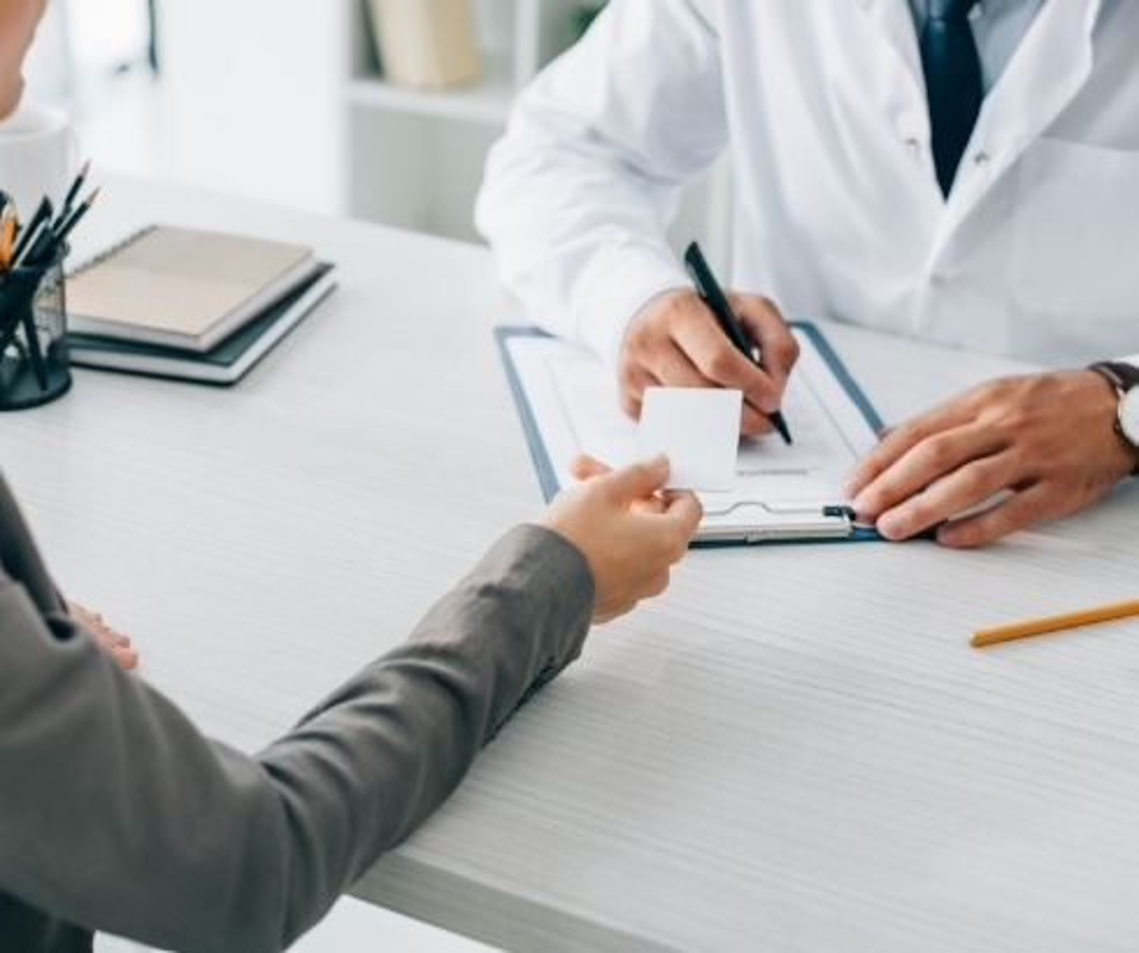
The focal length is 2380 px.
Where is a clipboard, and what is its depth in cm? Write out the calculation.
Pixel: (765, 461)
Edges: (514, 391), (844, 470)
Apparent size = sqrt((844 - 514)^2 + (470 - 391)^2) = 339 px
Actual size ≈ 22.4 cm
Distance = focal length * actual size / apparent size = 2380 * 22.4 / 339 = 157.3 cm
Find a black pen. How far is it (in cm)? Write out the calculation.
Pixel: (726, 319)
Edges: (689, 247), (789, 445)
Apparent size = sqrt((789 - 689)^2 + (445 - 247)^2) = 222 px
Actual size ≈ 15.0 cm
Distance = focal length * actual size / apparent size = 2380 * 15.0 / 222 = 160.8 cm
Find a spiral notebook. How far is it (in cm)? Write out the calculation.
Pixel: (182, 287)
Edges: (68, 303), (317, 266)
Apparent size = sqrt((317 - 68)^2 + (303 - 266)^2) = 252 px
Actual size ≈ 17.7 cm
Distance = focal length * actual size / apparent size = 2380 * 17.7 / 252 = 167.2 cm
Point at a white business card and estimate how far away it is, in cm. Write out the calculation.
Pixel: (693, 435)
Edges: (658, 389), (731, 489)
Apparent size = sqrt((731 - 658)^2 + (489 - 389)^2) = 124 px
Actual size ≈ 7.7 cm
Distance = focal length * actual size / apparent size = 2380 * 7.7 / 124 = 147.8 cm
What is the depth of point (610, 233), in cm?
177.5
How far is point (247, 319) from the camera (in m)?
1.654
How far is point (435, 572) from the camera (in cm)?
141.0
